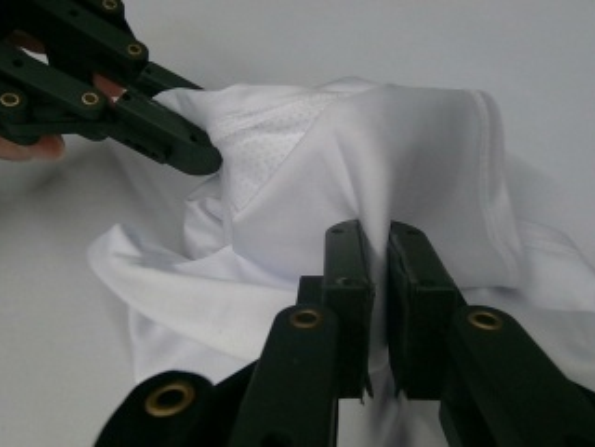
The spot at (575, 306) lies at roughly 6 inches from the camera.
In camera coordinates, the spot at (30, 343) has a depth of 8 inches.
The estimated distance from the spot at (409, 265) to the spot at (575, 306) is 4 inches.
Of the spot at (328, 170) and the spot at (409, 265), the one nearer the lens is the spot at (409, 265).
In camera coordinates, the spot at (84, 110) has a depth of 6 inches.
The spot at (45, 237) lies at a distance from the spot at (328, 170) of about 7 inches.
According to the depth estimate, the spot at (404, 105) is 4 inches from the camera.
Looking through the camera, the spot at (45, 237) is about 9 inches away.
